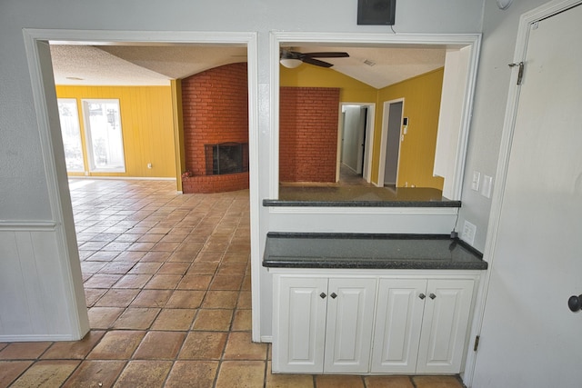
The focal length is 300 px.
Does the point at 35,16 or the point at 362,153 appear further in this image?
the point at 362,153

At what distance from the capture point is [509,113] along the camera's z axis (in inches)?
59.9

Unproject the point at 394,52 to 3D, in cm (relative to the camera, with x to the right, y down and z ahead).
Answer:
(139, -191, 411)

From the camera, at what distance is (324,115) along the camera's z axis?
7.38 m

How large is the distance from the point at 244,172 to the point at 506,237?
612cm

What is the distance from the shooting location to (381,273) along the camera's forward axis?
5.59 ft

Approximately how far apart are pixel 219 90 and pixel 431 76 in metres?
4.12

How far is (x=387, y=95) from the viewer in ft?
21.4

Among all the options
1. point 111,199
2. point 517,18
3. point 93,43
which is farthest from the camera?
point 111,199

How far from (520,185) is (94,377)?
102 inches

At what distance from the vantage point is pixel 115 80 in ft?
21.5

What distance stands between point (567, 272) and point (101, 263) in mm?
3862

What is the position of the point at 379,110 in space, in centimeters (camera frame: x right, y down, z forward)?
(205, -194, 705)

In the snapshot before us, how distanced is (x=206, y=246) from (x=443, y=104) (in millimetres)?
3025

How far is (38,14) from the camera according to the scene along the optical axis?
5.63 ft

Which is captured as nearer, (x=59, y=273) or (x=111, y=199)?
(x=59, y=273)

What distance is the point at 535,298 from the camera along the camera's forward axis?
1.36m

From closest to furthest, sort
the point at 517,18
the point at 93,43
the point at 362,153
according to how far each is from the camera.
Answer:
the point at 517,18, the point at 93,43, the point at 362,153

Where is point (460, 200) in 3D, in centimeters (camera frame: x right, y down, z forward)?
(109, 4, 197)

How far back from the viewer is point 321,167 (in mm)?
7660

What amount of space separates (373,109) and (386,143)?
3.60ft

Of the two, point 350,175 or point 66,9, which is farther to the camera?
point 350,175

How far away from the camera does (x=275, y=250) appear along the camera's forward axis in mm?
1813
